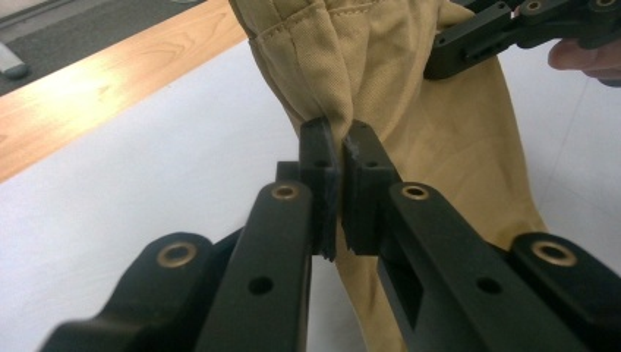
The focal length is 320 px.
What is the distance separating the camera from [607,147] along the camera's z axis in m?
0.301

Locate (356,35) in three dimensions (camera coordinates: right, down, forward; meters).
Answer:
(0.015, -0.047, 0.107)

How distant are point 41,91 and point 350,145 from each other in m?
0.310

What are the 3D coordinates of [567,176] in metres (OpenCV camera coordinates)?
(0.223, 0.000, 0.274)

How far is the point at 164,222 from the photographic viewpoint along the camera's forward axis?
0.681 feet

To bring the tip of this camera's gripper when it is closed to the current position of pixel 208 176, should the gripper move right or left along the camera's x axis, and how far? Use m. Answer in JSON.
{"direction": "left", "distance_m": 0.078}

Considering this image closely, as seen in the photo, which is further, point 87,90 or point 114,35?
point 114,35

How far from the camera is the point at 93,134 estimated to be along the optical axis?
0.235 metres

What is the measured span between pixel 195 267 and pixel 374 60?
95 millimetres

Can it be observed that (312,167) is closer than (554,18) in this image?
Yes

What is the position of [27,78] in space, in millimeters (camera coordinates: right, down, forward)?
(-905, -312, 1008)

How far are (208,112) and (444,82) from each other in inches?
7.11

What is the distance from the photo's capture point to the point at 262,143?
0.825 ft

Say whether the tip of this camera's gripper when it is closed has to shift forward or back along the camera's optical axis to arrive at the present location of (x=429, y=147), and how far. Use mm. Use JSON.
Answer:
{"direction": "forward", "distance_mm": 59}

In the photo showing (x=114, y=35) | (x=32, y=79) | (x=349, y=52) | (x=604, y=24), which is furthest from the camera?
(x=114, y=35)

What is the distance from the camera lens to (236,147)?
246 mm

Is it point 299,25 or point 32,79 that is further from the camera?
point 32,79

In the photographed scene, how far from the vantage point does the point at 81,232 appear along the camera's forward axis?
197mm

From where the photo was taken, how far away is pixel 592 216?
0.833ft

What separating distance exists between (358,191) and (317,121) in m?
0.033

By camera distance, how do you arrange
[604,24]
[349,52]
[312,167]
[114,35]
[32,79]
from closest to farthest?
1. [312,167]
2. [349,52]
3. [604,24]
4. [32,79]
5. [114,35]

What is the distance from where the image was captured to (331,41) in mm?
98

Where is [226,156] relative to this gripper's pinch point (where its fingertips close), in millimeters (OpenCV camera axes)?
(-69, -11, 133)

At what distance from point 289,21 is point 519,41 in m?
0.115

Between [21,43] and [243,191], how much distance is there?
1354mm

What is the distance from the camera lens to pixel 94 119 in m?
0.266

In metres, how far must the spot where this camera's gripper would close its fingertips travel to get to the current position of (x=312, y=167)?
0.024
